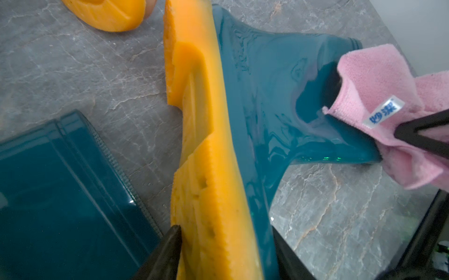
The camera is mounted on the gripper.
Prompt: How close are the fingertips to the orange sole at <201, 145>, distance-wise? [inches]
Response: Around 2.2 in to the orange sole at <201, 145>.

